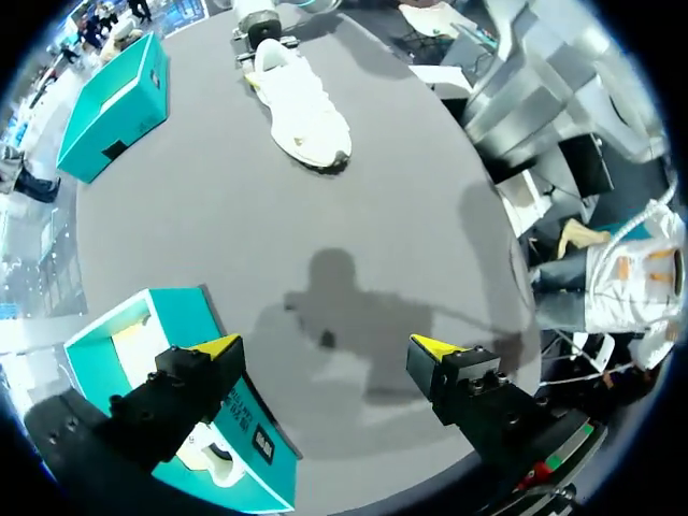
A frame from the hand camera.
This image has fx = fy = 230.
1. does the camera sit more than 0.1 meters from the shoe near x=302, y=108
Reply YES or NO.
YES
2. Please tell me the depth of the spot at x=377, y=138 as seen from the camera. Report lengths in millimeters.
381 millimeters
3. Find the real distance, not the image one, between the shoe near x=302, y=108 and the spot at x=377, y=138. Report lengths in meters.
0.157 meters
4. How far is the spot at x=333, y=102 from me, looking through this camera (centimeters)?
38.1 centimeters
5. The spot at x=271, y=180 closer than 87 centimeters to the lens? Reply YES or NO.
YES
